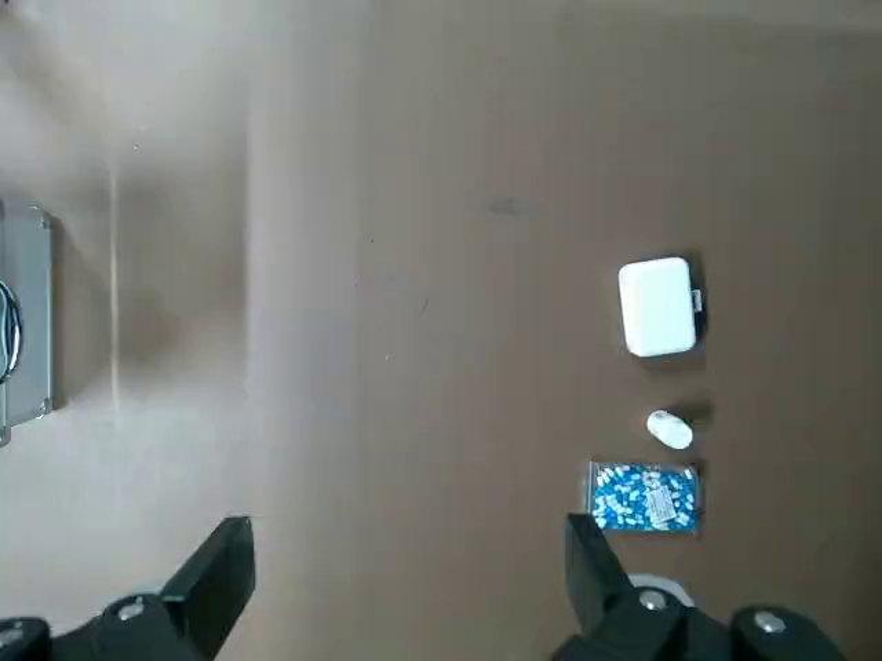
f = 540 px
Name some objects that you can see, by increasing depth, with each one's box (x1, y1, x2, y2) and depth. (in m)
gray metal box: [0, 200, 54, 445], 0.591 m
white square box: [619, 258, 697, 357], 0.605 m
small white oval object: [646, 410, 693, 449], 0.614 m
blue and white packet: [586, 461, 700, 533], 0.648 m

